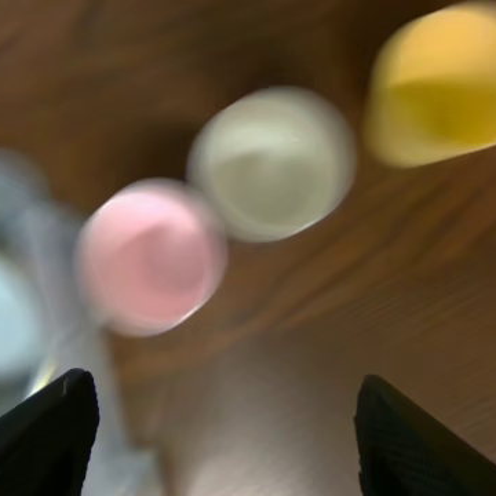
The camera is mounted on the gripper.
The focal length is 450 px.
### Is the yellow cup sitting left or right of the fingertips? Return JSON.
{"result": "right"}

### How far ahead, along the approach direction, is the yellow cup from the gripper fingers (centimetres)? Return JSON.
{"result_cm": 19.4}

### The yellow cup relative to the end effector axis, up/down, as seen from the wrist camera (centimetres)? Return JSON. Count down as positive.
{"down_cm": -5.4}

